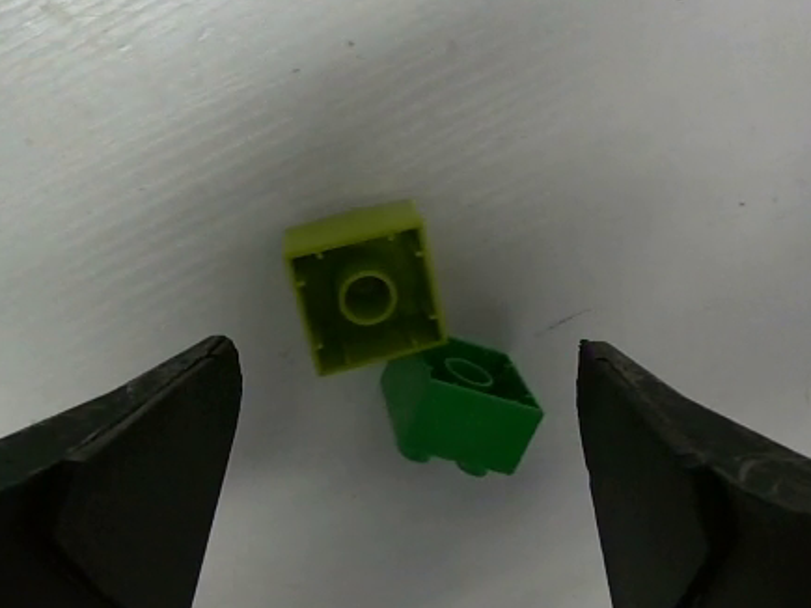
Prompt: which way from the gripper is the green lego seen at [360, 271] in the image, left or right?
Response: left

Prompt: Does moving the gripper forward 0.94 cm result in the fingertips passing the green lego seen at [360, 271]? Reply YES or NO.
Response: NO

